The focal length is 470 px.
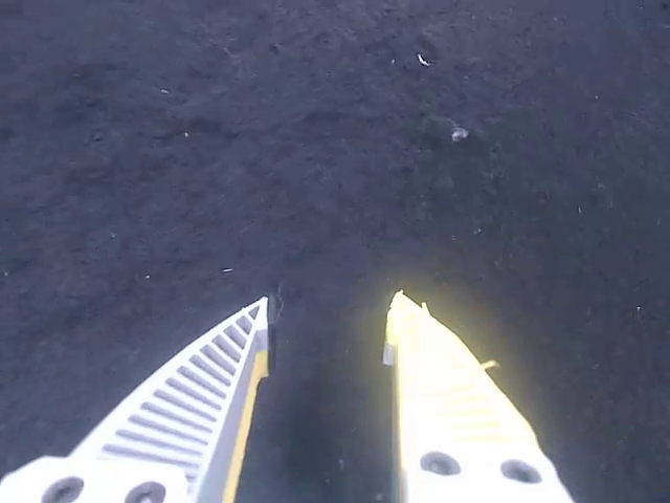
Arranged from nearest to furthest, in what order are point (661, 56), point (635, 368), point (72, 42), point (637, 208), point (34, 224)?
point (34, 224) → point (72, 42) → point (635, 368) → point (637, 208) → point (661, 56)

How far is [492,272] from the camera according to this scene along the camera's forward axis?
20.0 centimetres

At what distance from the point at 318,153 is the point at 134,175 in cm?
7.1

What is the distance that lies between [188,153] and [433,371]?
0.12 m

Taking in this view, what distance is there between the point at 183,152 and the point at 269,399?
94 millimetres

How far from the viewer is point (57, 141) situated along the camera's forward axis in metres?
0.17

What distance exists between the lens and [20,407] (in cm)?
13.9

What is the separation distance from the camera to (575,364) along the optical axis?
0.653 feet

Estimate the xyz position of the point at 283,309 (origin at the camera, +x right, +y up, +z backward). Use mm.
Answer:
(-14, -23, -170)

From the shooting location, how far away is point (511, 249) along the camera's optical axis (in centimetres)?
20.6

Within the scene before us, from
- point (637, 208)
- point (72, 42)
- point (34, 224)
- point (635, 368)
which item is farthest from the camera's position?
point (637, 208)

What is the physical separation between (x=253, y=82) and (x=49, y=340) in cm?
12.0

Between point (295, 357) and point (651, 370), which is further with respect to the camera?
point (651, 370)

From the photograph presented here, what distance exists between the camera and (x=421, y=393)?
0.309 feet

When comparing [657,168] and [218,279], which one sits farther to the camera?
[657,168]

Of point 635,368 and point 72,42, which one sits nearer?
point 72,42

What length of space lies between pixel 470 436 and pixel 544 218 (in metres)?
0.16

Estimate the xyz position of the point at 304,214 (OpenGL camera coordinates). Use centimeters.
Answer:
(-0.7, 1.2, -18.4)

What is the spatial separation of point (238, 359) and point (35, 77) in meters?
0.14

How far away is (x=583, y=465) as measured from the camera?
186 mm

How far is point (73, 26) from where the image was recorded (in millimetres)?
180

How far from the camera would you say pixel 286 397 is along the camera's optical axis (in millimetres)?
161

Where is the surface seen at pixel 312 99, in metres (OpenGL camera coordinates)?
(-0.004, 0.061, -0.200)
